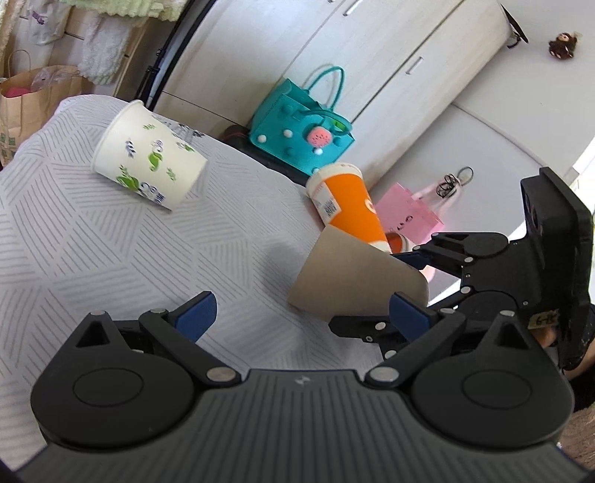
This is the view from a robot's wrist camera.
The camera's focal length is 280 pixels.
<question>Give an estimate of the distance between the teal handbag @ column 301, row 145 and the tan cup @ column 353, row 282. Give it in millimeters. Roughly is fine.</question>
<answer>701 millimetres</answer>
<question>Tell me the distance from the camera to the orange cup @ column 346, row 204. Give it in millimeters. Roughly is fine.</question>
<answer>341 millimetres</answer>
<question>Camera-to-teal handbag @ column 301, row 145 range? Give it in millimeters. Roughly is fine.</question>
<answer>837 millimetres</answer>
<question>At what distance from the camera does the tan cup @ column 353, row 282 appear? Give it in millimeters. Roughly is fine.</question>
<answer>205 millimetres</answer>
